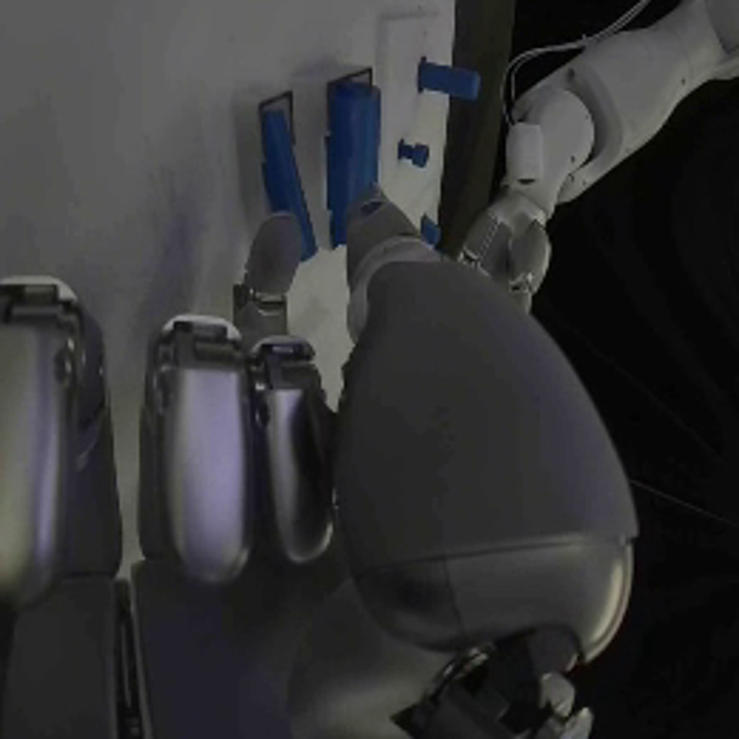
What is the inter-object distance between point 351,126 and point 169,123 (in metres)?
0.080

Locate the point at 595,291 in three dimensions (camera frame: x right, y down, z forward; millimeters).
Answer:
(563, -136, 860)

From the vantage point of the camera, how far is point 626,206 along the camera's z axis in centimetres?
76.7

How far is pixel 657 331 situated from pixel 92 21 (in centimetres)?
111.5

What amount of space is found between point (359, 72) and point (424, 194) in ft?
0.526

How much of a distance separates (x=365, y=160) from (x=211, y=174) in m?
0.073

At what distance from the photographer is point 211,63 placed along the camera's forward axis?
0.107 meters

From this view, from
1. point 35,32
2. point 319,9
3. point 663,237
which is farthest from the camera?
point 663,237

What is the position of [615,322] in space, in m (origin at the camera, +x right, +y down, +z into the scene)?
(0.618, -0.073, 0.861)

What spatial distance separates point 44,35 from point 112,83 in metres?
0.024

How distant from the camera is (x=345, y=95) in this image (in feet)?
0.485

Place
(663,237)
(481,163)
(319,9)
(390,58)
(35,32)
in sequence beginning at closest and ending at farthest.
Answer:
1. (35,32)
2. (319,9)
3. (390,58)
4. (481,163)
5. (663,237)

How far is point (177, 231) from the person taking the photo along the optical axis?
0.119m

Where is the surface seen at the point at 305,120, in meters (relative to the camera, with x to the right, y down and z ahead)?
(-0.028, -0.091, 0.158)

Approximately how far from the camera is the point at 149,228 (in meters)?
0.108

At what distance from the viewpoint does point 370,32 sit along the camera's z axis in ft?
0.595

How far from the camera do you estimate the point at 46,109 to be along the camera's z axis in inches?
2.60

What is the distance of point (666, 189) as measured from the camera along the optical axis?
28.22 inches

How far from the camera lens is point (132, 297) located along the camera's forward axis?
0.111 metres

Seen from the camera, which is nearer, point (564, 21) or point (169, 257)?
point (169, 257)

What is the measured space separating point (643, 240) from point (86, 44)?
1030mm

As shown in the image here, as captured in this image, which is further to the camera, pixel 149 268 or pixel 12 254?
pixel 149 268

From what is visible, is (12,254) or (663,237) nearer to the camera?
(12,254)
